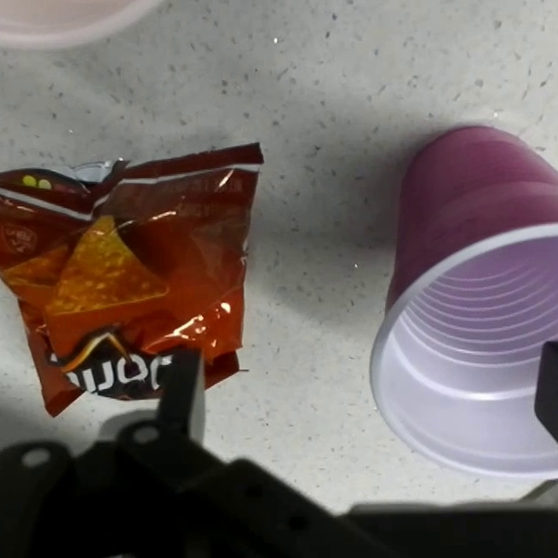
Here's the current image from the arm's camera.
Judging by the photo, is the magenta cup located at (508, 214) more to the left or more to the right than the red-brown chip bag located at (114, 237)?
right
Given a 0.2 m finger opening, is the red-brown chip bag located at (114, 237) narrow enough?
yes
